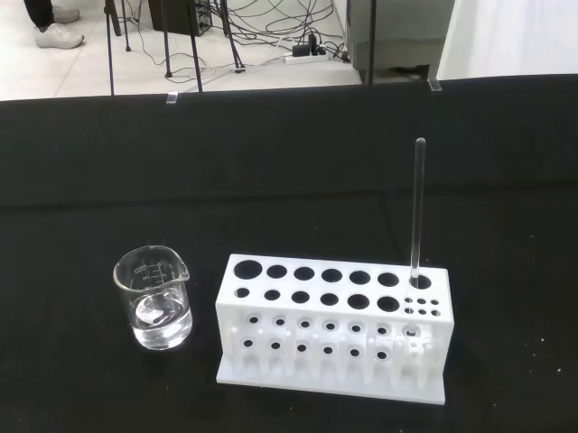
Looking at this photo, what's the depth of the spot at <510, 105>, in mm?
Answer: Roughly 1002 mm.
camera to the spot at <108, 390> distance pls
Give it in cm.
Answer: Estimated at 57.2 cm.
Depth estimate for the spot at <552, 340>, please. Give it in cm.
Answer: I'd say 60.6 cm.
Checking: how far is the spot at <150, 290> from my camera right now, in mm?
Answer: 548 mm from the camera.
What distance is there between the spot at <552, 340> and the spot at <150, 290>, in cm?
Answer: It's about 43.1 cm.
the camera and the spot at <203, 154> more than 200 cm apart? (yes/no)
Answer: no
